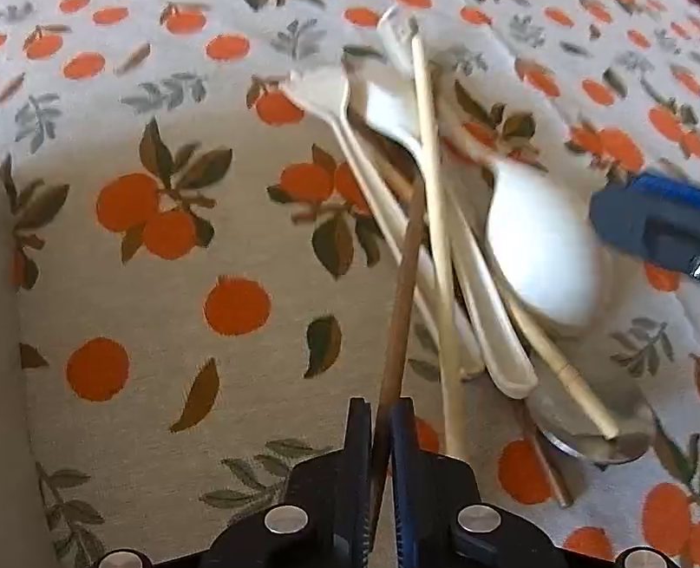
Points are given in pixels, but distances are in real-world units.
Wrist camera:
- How far is pixel [491, 336] to pixel [423, 302]?
- Around 1.0 inches, point to point.
- Check: pixel [491, 336] nearer than 10 inches to camera?
- yep
- Distance from camera to pixel [82, 120]: does it exceed 20 inches?
- nope
- Let me check the distance from pixel [82, 120] to pixel [679, 447].
- Close to 10.6 inches.
- How far away does pixel [443, 396] sit from the point where this was shot?
- Close to 6.1 inches.
- what is distance of pixel [423, 302] to the camera
- It's 6.8 inches away.
- Which is the far one, pixel [336, 7] or pixel [679, 447]?
- I'd go with pixel [336, 7].
